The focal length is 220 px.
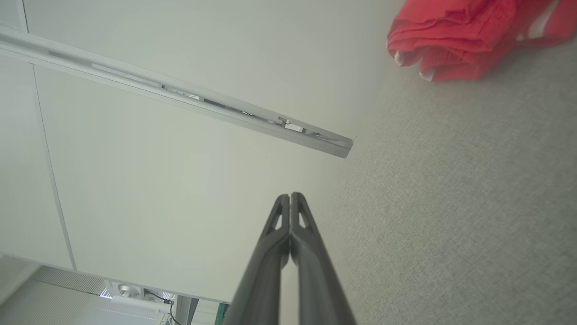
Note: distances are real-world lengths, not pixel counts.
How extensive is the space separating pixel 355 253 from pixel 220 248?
776 mm

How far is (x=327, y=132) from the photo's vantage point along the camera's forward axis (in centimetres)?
72.2

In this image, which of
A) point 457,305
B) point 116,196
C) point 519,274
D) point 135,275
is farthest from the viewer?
point 135,275

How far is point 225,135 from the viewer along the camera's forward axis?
2.387 ft

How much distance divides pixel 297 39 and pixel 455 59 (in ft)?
1.691

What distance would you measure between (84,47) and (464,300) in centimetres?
92.9

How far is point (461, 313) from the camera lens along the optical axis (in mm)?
139

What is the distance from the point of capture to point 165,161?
0.760m

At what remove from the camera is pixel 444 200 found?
0.564ft

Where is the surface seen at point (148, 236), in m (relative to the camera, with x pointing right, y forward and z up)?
(-0.570, 0.900, -0.226)

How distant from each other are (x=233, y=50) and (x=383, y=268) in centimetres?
65.1

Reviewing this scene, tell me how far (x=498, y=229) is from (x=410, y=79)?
0.200m

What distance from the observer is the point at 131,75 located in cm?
62.7

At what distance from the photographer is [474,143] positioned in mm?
160

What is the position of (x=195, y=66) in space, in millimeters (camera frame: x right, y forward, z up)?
(-265, 626, 328)

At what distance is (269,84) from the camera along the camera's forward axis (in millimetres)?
657

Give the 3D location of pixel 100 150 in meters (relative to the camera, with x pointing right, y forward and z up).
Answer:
(-0.640, 0.740, 0.104)

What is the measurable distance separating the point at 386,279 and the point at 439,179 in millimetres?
103

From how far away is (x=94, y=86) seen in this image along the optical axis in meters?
0.643

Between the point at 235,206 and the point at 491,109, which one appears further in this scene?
the point at 235,206

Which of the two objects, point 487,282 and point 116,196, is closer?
point 487,282

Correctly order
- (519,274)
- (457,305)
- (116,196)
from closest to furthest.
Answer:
(519,274) → (457,305) → (116,196)

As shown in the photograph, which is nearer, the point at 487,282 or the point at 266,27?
the point at 487,282
